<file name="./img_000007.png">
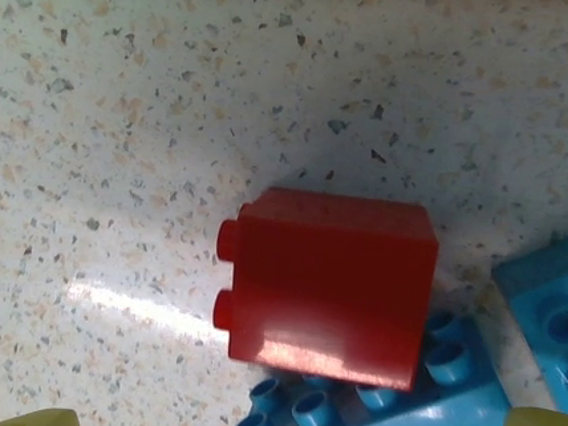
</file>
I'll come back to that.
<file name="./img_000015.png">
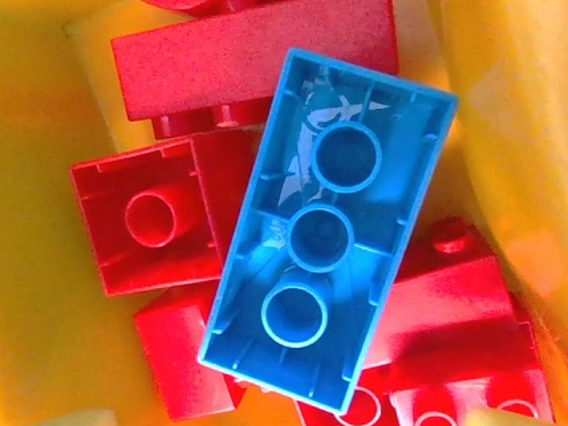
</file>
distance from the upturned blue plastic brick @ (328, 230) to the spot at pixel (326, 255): 0.2 inches
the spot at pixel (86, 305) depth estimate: 5.4 inches
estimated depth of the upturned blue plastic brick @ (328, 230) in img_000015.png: 4.0 inches
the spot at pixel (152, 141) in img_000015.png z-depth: 6.1 inches
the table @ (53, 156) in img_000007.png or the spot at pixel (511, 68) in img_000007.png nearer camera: the spot at pixel (511, 68) in img_000007.png
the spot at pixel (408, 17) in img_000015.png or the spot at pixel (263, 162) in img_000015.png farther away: the spot at pixel (408, 17) in img_000015.png
